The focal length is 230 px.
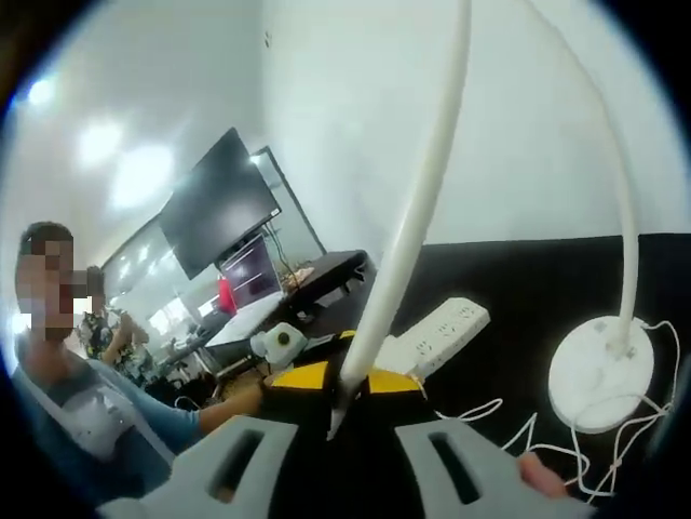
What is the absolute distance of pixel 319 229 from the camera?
103.08 inches

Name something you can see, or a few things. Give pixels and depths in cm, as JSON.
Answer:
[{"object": "strip", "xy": [437, 333], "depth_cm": 31.2}]

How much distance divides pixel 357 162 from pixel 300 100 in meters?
0.619

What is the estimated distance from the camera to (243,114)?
1.854 m

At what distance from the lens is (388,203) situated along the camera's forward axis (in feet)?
3.328

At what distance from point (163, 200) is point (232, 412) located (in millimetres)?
3036

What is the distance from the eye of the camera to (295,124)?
1434 mm

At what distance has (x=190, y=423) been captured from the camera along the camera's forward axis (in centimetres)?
31.7

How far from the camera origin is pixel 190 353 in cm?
184.1

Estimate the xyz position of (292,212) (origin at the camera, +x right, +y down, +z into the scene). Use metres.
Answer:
(-0.690, -0.629, 2.809)

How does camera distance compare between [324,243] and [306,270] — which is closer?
[306,270]

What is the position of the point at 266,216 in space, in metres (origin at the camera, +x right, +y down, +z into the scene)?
(-0.270, -0.152, 0.727)

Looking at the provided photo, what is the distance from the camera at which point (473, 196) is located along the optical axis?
21.57 inches

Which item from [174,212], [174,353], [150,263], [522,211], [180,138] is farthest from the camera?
[150,263]

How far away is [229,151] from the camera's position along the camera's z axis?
65.7 centimetres

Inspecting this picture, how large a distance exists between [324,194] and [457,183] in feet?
4.284

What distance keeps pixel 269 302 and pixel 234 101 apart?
2019 mm

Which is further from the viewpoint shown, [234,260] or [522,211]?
[234,260]
